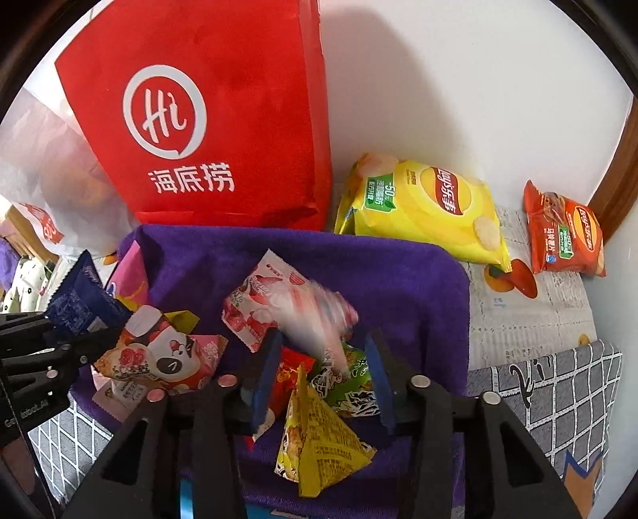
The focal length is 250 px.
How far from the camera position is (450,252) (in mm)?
208

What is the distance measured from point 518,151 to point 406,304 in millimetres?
255

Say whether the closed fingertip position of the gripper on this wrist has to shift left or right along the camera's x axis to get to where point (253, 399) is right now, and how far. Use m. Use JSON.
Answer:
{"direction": "left", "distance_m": 0.024}

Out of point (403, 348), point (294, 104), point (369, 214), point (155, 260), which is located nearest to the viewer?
point (294, 104)

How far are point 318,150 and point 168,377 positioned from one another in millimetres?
183

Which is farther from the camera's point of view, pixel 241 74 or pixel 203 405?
pixel 241 74

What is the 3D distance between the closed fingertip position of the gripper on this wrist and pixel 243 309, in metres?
0.09

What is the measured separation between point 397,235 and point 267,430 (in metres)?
0.19

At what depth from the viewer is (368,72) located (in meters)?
0.18

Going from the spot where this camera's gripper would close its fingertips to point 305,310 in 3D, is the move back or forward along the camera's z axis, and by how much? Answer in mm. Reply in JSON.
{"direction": "forward", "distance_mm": 53}

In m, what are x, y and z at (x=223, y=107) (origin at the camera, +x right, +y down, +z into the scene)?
(-0.063, -0.104, 0.121)

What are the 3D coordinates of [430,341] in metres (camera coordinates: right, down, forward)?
(0.082, 0.054, 0.171)

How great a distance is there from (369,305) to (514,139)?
274 mm

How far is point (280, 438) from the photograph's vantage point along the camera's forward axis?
14.5cm

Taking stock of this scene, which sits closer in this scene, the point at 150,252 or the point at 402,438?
the point at 402,438

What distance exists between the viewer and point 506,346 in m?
0.17

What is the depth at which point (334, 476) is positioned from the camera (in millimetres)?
83

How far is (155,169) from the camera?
0.548 ft

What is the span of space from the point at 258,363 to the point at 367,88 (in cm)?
25.9

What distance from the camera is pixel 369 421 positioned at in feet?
0.48

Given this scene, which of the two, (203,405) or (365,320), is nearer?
(203,405)

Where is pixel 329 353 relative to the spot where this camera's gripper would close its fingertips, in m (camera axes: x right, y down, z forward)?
(0.003, 0.016, 0.023)

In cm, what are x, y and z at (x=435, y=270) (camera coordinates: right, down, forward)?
(9.2, -0.1, 18.9)

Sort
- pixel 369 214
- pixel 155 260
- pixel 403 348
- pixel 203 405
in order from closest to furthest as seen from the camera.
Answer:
1. pixel 203 405
2. pixel 403 348
3. pixel 369 214
4. pixel 155 260

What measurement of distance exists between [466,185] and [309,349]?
232mm

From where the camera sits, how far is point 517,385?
14.6 centimetres

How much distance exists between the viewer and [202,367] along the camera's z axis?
0.14m
